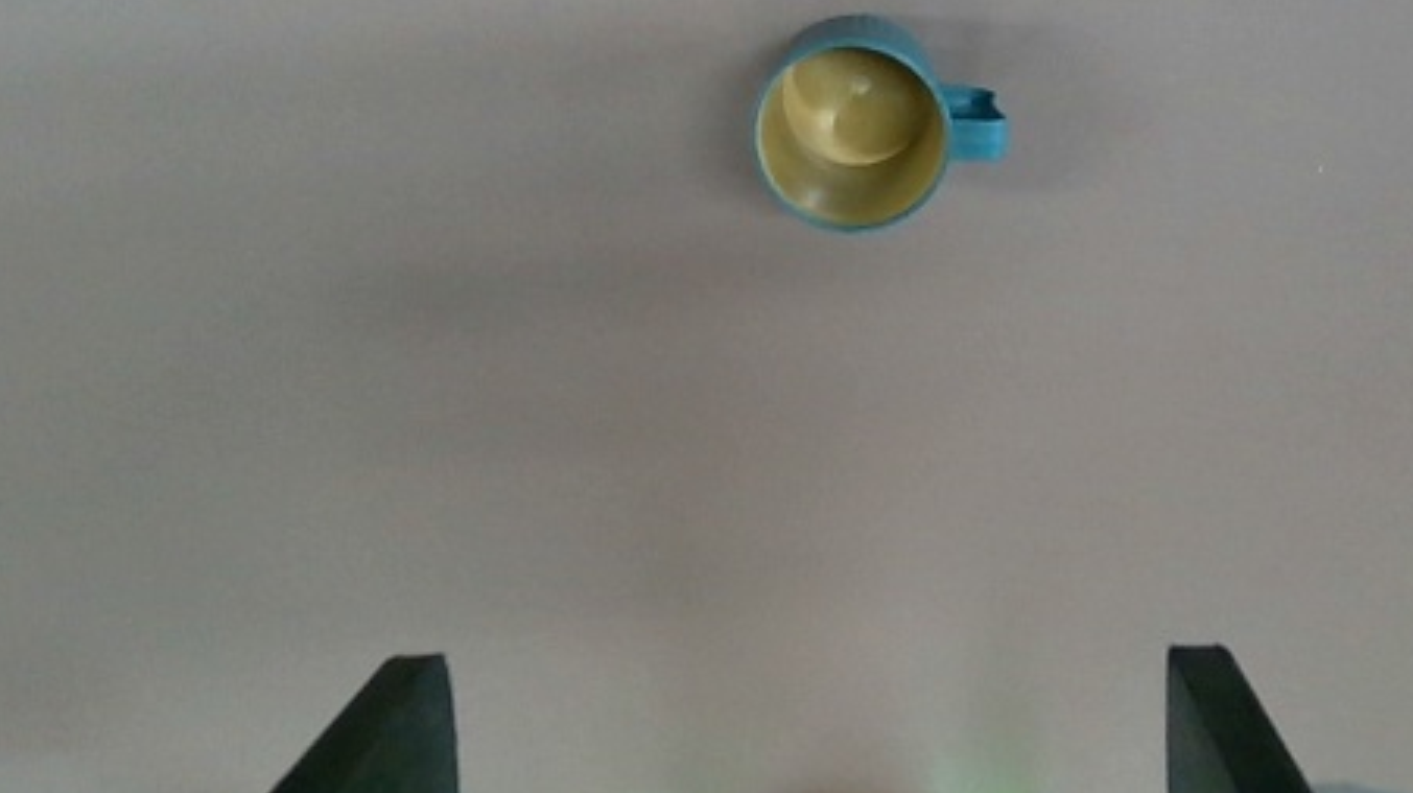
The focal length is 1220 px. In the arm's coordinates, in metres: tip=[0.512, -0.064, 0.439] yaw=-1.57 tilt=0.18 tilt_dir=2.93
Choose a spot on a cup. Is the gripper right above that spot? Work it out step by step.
Cup: at (860, 133)
Where the gripper would land: (892, 91)
Offset right in the image ≈ -0.016 m
Offset up in the image ≈ -0.021 m
Image right, in the arm's axes = (cos(yaw), sin(yaw)) = (cos(-1.57), sin(-1.57)) = (0.001, -1.000)
Image up, in the arm's axes = (-sin(yaw), cos(yaw)) = (1.000, 0.001)
Move = offset right × image right + offset up × image up = -0.016 × (0.001, -1.000) + (-0.021) × (1.000, 0.001) = (-0.021, 0.016) m
Target = tip + move = (0.512, -0.064) + (-0.021, 0.016) = (0.491, -0.048) m
Length of the move = √((-0.021)² + 0.016²) = 0.026 m
Lined up (within 0.02 m)? 0.026 ≥ 0.02, so no
